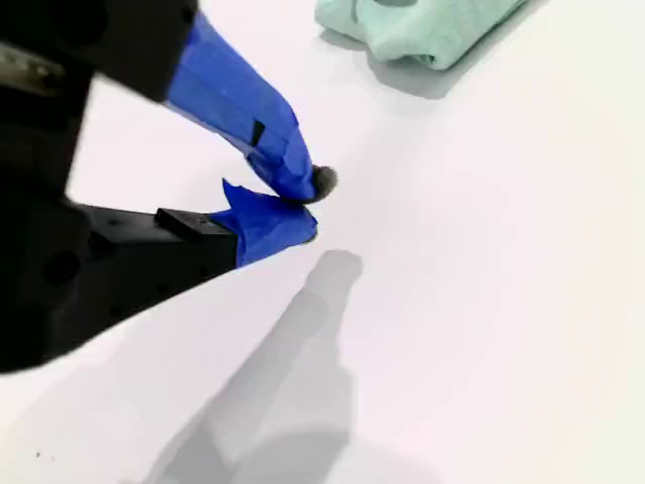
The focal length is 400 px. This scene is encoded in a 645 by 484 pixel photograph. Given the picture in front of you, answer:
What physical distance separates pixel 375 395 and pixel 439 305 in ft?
0.10

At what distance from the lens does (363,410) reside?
0.10 meters

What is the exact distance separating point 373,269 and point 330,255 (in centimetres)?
2.0

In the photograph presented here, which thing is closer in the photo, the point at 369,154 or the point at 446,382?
the point at 446,382

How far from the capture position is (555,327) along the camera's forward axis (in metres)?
0.09

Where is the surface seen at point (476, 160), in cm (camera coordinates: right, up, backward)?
(5.0, 2.9, -13.2)

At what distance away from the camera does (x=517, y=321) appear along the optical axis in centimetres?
9.8

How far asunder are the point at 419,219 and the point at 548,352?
0.183 feet

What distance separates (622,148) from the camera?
0.11 m

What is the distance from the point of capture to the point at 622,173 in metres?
0.10

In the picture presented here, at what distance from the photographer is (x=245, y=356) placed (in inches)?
5.30

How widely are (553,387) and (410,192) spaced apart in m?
0.07

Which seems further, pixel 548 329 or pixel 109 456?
pixel 109 456

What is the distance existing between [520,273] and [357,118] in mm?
107

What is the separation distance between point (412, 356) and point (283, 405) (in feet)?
0.13

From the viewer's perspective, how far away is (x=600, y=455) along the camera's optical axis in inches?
2.98

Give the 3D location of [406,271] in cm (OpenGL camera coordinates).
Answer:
(2.5, -0.7, -12.2)

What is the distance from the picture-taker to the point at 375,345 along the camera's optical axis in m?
0.11

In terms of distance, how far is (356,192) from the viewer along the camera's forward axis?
153 millimetres

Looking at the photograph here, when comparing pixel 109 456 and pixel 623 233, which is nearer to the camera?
pixel 623 233

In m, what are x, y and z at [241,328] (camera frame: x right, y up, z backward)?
(-0.030, -0.029, -0.143)
